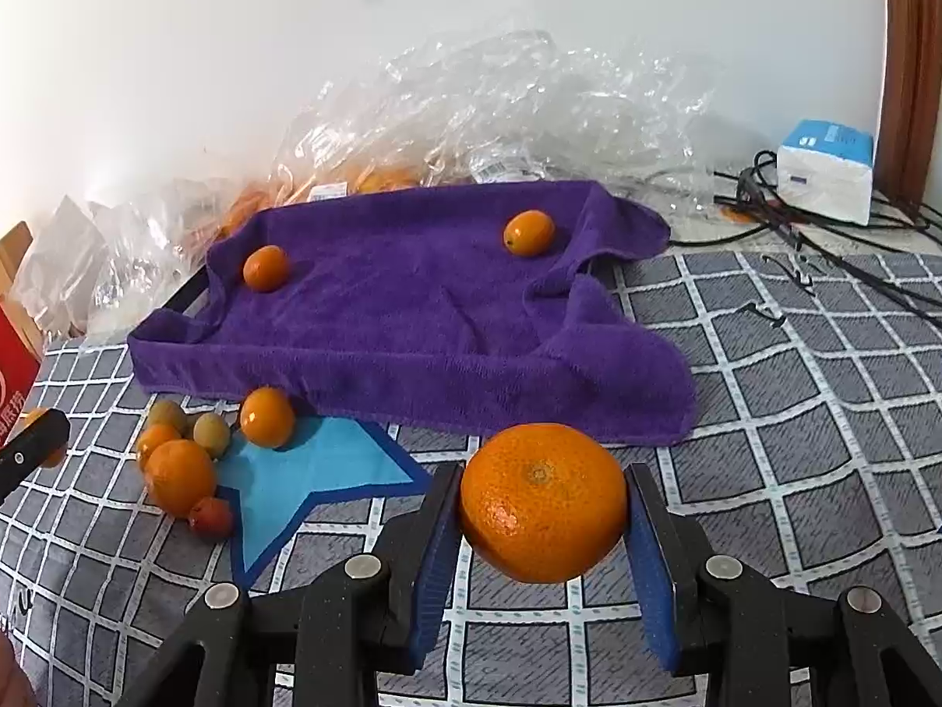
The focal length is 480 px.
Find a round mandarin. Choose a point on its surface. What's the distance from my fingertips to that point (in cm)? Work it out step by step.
Where the fingertips would meet: pixel (547, 486), depth ≈ 12.9 cm
Round mandarin: pixel (542, 502), depth ≈ 9.6 cm
Forward = object depth − fingertip depth = 9.6 − 12.9 = -3.3 cm
Right of the fingertips ≈ -0.1 cm
Down from the fingertips ≈ -0.6 cm
Total distance = √(forward² + right² + down²) = √((-3.3)² + (-0.1)² + (-0.6)²) = 3.4 cm
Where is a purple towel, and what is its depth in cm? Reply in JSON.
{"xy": [418, 323], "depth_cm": 28.3}
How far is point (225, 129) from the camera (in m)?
0.463
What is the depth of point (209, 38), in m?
0.381
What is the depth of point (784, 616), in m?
0.060
